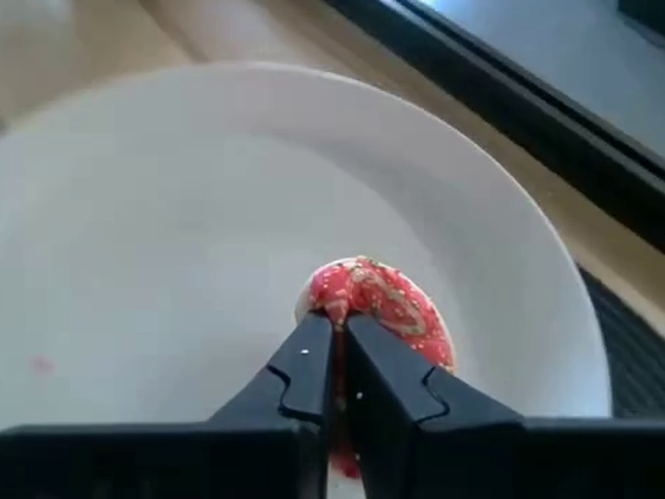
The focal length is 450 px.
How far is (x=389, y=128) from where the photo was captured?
6.81 inches

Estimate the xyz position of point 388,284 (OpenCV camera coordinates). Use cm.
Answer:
(1.3, 0.8, 10.9)

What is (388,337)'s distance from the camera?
8.9 cm

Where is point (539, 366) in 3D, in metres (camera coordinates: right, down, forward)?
(0.057, 0.033, 0.129)

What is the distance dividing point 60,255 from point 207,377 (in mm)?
65

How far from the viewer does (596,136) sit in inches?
8.24

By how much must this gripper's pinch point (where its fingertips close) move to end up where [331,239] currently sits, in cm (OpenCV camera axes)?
(-0.2, -2.3, 5.1)

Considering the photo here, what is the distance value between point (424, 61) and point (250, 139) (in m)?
0.12

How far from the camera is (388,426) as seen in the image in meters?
0.07

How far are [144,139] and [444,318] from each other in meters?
0.12

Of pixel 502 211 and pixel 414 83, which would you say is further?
pixel 414 83

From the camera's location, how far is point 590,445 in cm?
3.7

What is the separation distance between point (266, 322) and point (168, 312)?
31 mm

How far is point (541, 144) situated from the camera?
0.693 ft

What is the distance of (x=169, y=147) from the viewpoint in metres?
0.17

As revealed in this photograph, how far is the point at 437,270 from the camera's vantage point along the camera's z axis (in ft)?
0.49

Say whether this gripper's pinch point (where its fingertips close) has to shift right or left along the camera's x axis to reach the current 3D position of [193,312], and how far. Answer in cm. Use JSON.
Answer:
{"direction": "left", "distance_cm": 4.6}

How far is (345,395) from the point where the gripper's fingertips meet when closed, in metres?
0.02

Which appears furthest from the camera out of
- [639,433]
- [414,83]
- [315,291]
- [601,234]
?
[414,83]

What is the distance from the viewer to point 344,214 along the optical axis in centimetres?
16.4

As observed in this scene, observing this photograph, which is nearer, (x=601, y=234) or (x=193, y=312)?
(x=193, y=312)

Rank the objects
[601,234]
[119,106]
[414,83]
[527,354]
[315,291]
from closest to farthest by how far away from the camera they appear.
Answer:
[315,291], [527,354], [119,106], [601,234], [414,83]

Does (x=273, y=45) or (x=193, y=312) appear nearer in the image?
(x=193, y=312)

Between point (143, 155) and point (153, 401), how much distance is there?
9.1 cm

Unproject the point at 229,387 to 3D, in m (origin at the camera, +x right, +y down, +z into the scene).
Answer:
(-0.030, 0.039, 0.127)

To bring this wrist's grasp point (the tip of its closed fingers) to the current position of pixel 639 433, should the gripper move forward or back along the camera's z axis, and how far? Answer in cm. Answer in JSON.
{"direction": "back", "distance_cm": 7.2}
